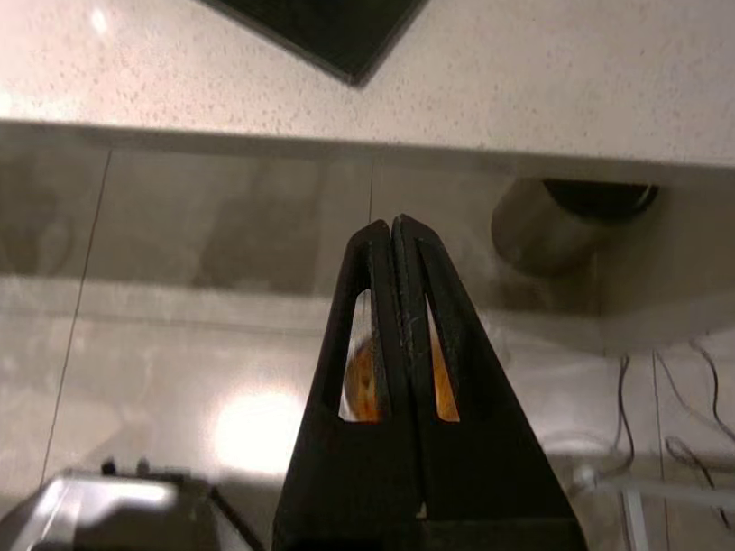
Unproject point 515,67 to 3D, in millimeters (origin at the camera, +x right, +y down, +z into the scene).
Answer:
(108, -152, 424)

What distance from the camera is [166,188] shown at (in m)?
1.284

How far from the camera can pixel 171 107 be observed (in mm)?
401

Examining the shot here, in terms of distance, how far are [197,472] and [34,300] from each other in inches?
19.78

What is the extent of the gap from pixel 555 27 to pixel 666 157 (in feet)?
0.415

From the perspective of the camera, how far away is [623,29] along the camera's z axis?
0.437 metres

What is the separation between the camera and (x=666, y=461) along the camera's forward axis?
118.1 centimetres

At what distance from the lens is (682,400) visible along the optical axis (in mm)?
1214

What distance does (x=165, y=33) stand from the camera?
41.8cm

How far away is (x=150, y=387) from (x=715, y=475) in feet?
3.749

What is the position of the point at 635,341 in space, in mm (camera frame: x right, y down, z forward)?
(505, 124, 1116)

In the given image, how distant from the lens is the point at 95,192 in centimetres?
127.1

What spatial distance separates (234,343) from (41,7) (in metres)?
0.857

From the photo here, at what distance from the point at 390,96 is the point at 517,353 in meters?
0.909

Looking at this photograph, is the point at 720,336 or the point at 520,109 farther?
the point at 720,336

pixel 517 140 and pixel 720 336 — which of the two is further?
pixel 720 336

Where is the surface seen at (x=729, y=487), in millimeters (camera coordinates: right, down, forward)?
(713, 418, 1174)

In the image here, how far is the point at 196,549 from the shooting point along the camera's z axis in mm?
928

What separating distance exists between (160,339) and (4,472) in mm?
384

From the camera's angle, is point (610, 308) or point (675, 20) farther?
point (610, 308)

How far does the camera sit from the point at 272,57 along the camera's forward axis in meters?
0.417
